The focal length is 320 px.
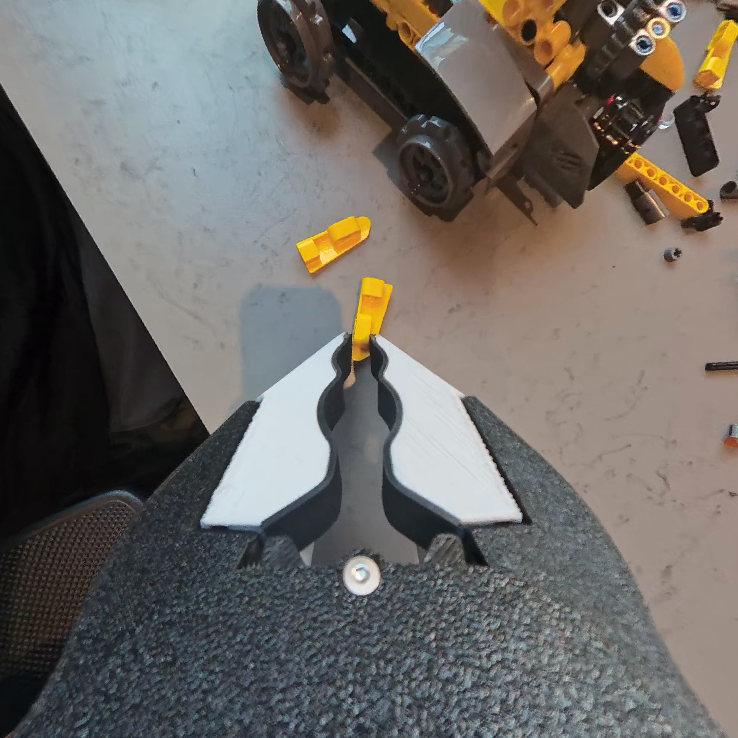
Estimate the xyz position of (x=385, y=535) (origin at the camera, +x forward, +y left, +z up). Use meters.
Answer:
(0.160, -0.008, -0.083)

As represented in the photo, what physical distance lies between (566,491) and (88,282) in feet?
0.95

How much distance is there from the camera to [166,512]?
0.210 feet

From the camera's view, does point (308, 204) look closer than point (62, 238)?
Yes

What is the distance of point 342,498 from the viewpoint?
6.25 inches

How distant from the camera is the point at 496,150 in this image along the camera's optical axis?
110mm

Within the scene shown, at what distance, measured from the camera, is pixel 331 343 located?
12.6cm

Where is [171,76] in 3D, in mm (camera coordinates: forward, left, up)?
(152, 95, 140)

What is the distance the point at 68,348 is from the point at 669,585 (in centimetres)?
39.0

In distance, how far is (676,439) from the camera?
177 millimetres

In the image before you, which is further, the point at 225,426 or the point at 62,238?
the point at 62,238

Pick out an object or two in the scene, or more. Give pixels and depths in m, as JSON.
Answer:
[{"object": "grey table", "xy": [148, 133], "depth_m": 0.151}]

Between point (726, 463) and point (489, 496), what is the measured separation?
205mm

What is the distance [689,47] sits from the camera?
0.18 m

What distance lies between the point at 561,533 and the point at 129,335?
269 millimetres

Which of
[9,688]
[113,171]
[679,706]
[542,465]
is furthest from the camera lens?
[9,688]

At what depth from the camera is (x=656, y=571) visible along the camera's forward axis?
0.17 meters

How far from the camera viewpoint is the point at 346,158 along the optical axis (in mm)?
161
